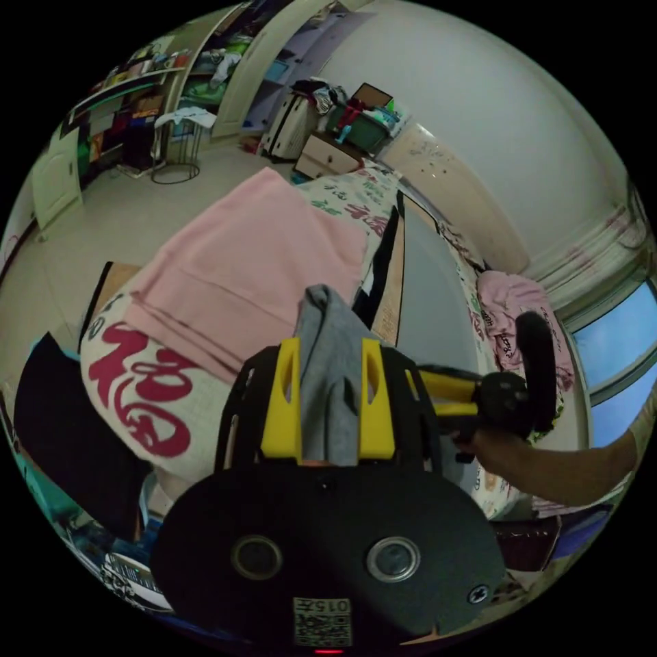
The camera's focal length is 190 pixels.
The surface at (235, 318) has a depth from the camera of 0.304 m.
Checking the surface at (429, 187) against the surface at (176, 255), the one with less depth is the surface at (176, 255).
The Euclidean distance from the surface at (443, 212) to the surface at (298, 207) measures 2.512 m.
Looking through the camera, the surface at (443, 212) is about 1.963 m away.
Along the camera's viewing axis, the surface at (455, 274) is 1.160 m out.
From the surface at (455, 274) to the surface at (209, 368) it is 1.480 m.
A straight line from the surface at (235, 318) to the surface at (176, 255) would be 0.196 m long.
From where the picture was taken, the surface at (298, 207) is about 0.455 m away.
